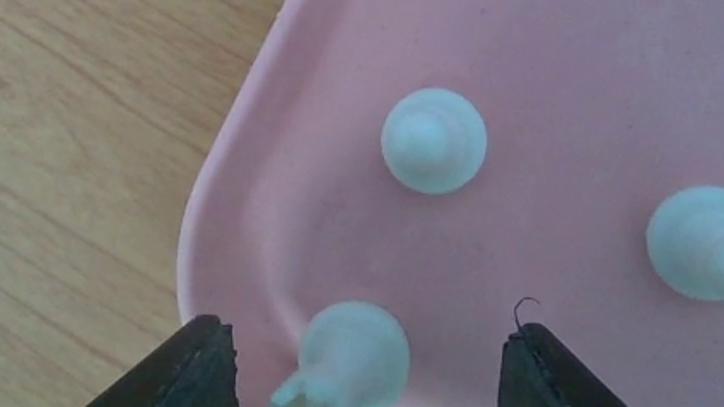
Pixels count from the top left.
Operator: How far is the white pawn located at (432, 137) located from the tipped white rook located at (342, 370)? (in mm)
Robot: Close to 35 millimetres.
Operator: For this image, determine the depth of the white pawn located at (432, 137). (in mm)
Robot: Maybe 96 millimetres.
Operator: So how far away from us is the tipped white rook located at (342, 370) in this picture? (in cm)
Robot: About 9 centimetres from the camera.
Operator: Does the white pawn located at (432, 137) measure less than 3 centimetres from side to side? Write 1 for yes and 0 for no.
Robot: 1
